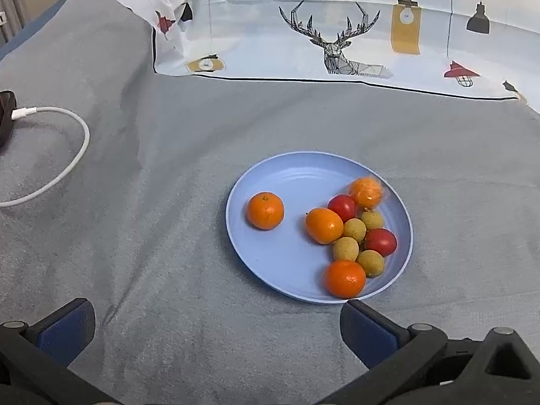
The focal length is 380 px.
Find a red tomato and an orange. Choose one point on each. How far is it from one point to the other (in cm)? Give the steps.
Red tomato: at (378, 239), depth ≈ 35.5 cm
Orange: at (266, 209), depth ≈ 37.6 cm
Gap across the image ≈ 11.7 cm
Depth gap = 37.6 − 35.5 = 2.1 cm
Distance = √(gap across the image² + depth gap²) = √(11.7² + 2.1²) = 11.9 cm
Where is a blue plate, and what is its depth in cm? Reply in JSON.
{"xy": [282, 256], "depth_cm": 36.9}
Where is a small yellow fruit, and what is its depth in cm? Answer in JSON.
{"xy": [345, 248], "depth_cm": 34.9}
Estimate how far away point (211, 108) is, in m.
0.53
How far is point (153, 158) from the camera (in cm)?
47.2
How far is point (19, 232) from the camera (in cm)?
25.3
